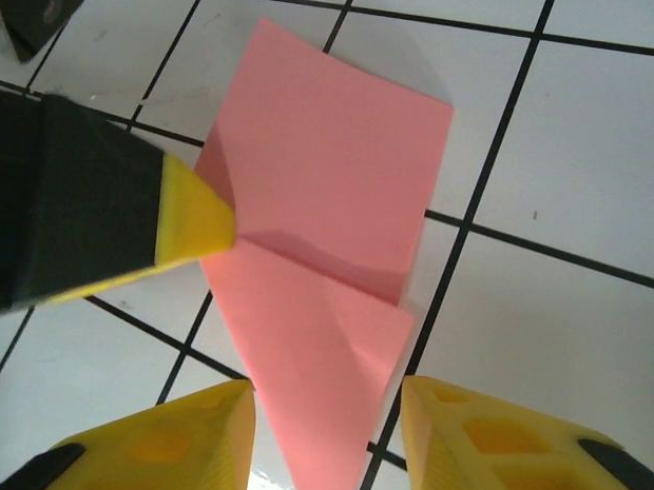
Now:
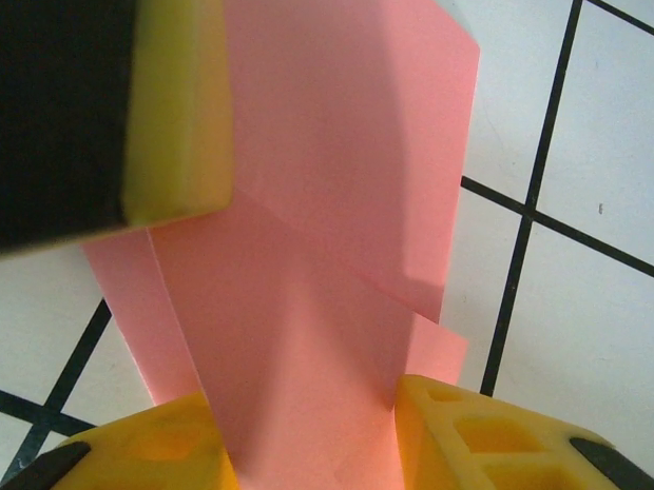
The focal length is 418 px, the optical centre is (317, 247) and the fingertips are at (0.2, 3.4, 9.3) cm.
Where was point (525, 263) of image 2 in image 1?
[459, 262]
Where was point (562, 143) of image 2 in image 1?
[501, 171]
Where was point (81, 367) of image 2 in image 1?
[201, 322]
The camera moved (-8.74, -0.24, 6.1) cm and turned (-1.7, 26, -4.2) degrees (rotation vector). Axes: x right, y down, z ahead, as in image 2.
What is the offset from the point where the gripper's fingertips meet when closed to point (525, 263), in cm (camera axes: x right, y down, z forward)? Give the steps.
Same point in image 1: (459, 262)
Lens distortion: small
Without the rotation = (459, 262) rotated by (1.7, -26, 4.2) degrees = (263, 252)
Parallax in x = 263 - 525 = -262 px
Pixels from centre = 263 - 317 = -54 px
Depth = (focal length * move right - pixels from centre * move ahead) / parallax = (418 * (-8.74) - (-54) * 6.1) / (-262) = (-3653.32 - (-329.4)) / (-262) = -3323.92 / (-262) = 12.7 cm
Right of the camera = (x - centre x) * depth / focal length = (525 - 317) * 12.7 / 418 = 6.3 cm
Down from the camera = (y - centre y) * depth / focal length = (263 - 247) * 12.7 / 418 = 0.5 cm
From the fingertips = (right, down, depth) - fingertips = (6.3, 0.5, 12.7) - (0.2, 3.4, 9.3) = (6.1, -2.9, 3.4) cm
Between the fingers? no
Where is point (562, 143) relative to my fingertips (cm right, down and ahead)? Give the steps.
Same point in image 1: (501, 171)
Lens distortion: small
Without the rotation = (501, 171) rotated by (1.7, -26, 4.2) degrees = (306, 171)
Parallax in x = 306 - 562 = -256 px
Pixels from centre = 306 - 317 = -11 px
Depth = (focal length * move right - pixels from centre * move ahead) / parallax = (418 * (-8.74) - (-11) * 6.1) / (-256) = (-3653.32 - (-67.1)) / (-256) = -3586.22 / (-256) = 14.0 cm
Right of the camera = (x - centre x) * depth / focal length = (562 - 317) * 14.0 / 418 = 8.2 cm
Down from the camera = (y - centre y) * depth / focal length = (143 - 247) * 14.0 / 418 = -3.5 cm
From the fingertips = (right, down, depth) - fingertips = (8.2, -3.5, 14.0) - (0.2, 3.4, 9.3) = (8.0, -6.9, 4.7) cm
Between the fingers? no
